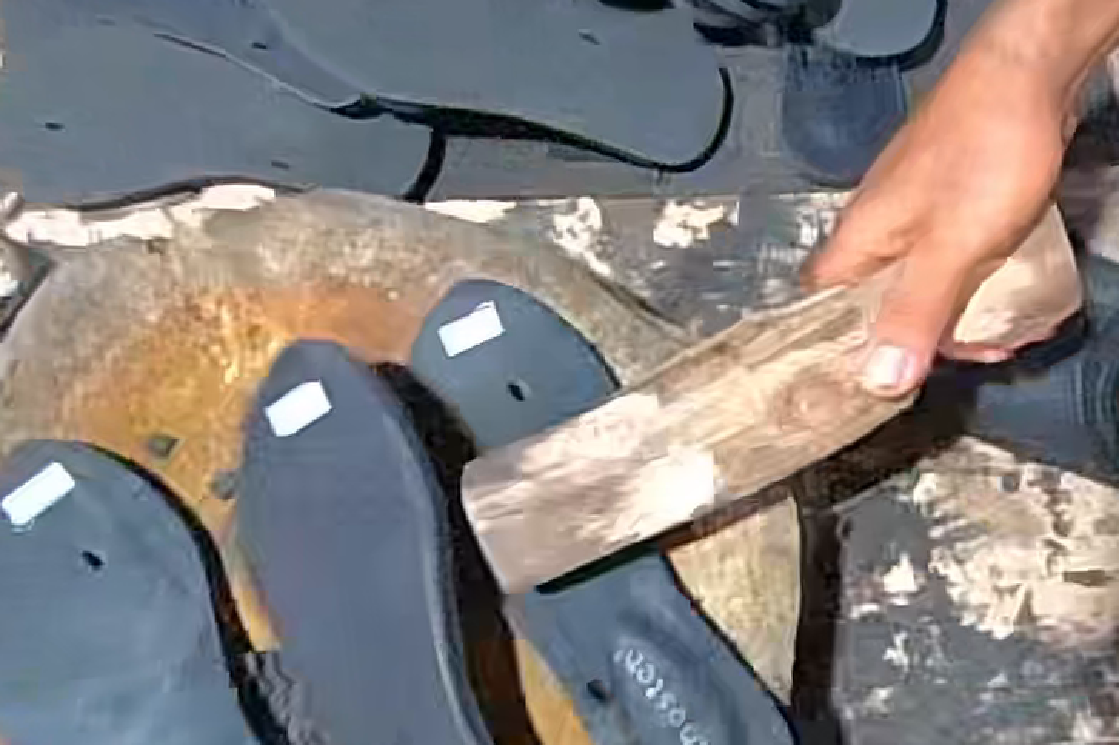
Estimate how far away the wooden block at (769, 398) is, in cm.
41.3
